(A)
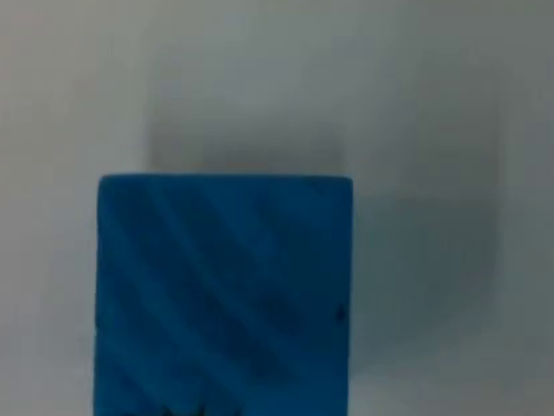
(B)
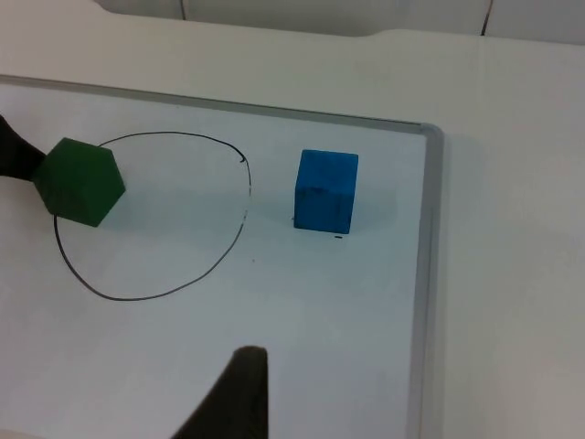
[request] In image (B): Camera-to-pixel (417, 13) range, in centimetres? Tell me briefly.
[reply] Maybe 69.9cm.
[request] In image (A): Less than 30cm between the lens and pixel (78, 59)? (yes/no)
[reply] yes
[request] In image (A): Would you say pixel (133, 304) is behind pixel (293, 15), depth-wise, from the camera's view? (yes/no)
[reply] no
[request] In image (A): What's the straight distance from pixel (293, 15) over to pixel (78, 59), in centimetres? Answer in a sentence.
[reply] It comes to 5.6cm.
